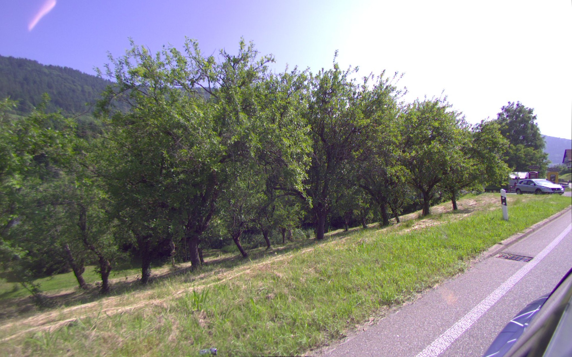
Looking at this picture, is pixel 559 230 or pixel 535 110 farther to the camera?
pixel 535 110

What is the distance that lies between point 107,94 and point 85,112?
1757 mm

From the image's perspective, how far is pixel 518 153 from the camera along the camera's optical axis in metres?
62.3

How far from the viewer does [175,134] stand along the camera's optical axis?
670 centimetres

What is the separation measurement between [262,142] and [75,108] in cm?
401

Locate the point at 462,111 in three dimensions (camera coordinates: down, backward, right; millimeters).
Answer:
(-3284, -15727, 9612)

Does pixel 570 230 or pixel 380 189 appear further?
pixel 380 189

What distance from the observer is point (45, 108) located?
5970 millimetres

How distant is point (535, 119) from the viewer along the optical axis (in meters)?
69.0

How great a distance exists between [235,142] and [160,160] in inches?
69.0

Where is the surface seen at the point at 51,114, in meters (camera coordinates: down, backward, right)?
(-1.19, -5.98, -4.66)

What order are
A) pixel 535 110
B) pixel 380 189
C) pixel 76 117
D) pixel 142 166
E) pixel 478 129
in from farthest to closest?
pixel 535 110
pixel 478 129
pixel 380 189
pixel 142 166
pixel 76 117

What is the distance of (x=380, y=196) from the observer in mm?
15021

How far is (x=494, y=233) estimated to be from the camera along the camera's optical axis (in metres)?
7.05

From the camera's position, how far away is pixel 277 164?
788 cm

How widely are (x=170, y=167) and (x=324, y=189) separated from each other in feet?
20.4

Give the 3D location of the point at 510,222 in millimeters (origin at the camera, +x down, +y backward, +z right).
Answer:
(1319, -8467, 6534)

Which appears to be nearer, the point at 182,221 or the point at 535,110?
the point at 182,221

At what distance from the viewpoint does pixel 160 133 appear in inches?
305

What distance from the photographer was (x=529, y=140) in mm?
66753

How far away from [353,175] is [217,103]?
6050 millimetres

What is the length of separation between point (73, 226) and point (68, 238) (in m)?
2.29

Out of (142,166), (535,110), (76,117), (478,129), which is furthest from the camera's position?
(535,110)
